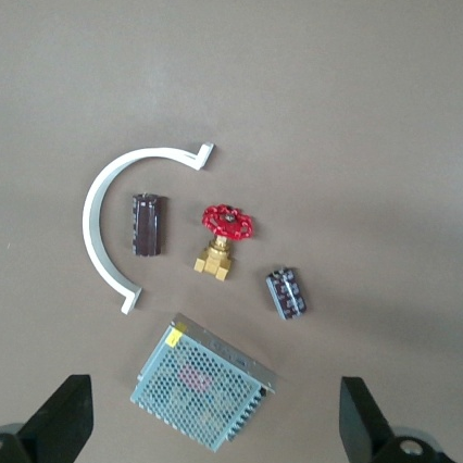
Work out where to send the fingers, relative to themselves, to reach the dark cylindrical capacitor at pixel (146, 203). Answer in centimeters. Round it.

9 cm left / 8 cm up / 27 cm forward

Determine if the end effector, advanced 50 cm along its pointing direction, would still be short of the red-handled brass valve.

no

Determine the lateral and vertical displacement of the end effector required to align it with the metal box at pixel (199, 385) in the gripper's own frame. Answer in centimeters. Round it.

4 cm left / 11 cm down

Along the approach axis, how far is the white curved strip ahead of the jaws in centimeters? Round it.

28 cm

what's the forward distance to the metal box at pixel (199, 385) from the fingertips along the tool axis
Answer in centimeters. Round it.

27 cm

